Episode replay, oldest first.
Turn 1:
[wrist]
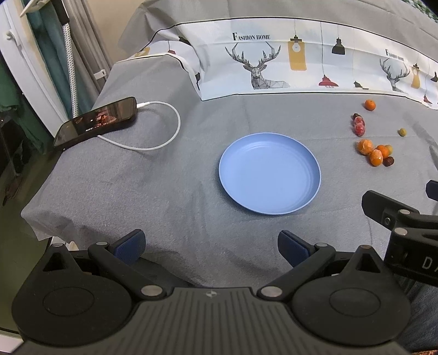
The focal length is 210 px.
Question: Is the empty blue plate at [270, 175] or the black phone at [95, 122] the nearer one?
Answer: black phone

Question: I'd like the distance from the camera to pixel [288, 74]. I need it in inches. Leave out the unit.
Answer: 24.3

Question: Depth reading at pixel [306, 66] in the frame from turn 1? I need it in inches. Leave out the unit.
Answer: 23.8

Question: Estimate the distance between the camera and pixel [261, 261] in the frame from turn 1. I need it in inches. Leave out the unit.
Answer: 12.2

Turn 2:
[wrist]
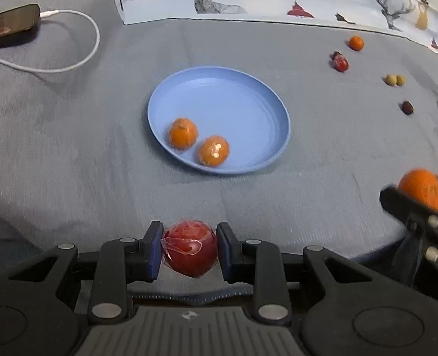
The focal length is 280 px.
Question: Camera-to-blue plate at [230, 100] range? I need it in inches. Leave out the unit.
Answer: 16.7

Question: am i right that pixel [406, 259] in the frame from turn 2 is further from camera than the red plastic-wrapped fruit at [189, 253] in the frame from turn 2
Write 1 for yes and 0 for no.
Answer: 1

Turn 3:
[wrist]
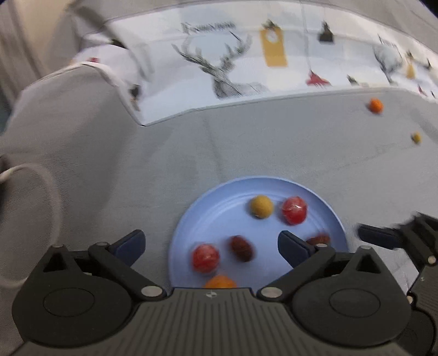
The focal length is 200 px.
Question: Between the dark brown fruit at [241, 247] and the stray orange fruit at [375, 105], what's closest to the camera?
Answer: dark brown fruit

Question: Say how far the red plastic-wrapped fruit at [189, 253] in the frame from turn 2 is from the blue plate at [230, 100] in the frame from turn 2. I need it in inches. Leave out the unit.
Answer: 13.2

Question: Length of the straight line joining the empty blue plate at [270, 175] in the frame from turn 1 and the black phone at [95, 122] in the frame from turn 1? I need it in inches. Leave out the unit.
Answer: 13.3

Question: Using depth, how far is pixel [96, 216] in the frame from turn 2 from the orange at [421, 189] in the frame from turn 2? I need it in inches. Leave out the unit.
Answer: 10.1

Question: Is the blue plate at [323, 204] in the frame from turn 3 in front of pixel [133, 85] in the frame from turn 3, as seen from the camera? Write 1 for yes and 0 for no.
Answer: 1

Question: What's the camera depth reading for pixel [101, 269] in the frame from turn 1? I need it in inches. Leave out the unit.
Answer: 2.8

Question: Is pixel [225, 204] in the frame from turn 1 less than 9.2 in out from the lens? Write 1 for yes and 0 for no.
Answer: 0

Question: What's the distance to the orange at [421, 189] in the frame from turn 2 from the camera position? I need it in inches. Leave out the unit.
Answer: 5.7

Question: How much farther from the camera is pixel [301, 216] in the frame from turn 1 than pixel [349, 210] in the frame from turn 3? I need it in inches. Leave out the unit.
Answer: 4.1

